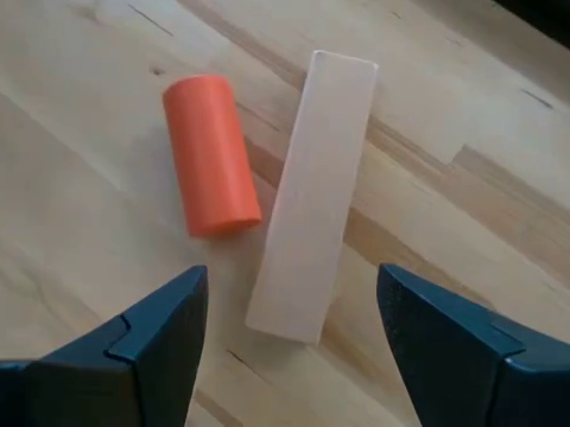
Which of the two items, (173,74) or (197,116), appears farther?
(173,74)

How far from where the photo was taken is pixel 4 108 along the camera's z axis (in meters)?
0.176

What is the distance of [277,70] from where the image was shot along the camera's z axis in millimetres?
188

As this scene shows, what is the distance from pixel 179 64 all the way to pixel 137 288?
108 mm

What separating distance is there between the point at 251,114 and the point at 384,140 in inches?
2.51

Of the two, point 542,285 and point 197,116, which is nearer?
point 197,116

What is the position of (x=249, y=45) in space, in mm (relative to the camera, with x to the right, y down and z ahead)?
(-17, -83, 189)

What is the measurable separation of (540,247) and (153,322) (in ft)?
0.580

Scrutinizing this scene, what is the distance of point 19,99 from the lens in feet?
0.583

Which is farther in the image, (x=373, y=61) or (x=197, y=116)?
(x=373, y=61)

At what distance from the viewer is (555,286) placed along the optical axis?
0.580 ft

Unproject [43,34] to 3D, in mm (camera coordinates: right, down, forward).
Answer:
(-120, -89, 184)

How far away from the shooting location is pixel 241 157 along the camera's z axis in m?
0.155

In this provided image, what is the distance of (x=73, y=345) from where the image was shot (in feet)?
0.202

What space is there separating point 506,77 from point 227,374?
0.191m

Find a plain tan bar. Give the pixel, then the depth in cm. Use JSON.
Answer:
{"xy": [315, 195], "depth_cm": 16.7}

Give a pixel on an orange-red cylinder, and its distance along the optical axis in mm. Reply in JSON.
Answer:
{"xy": [211, 153], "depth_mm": 150}

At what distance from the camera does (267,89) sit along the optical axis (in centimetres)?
18.6

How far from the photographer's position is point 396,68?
192 millimetres
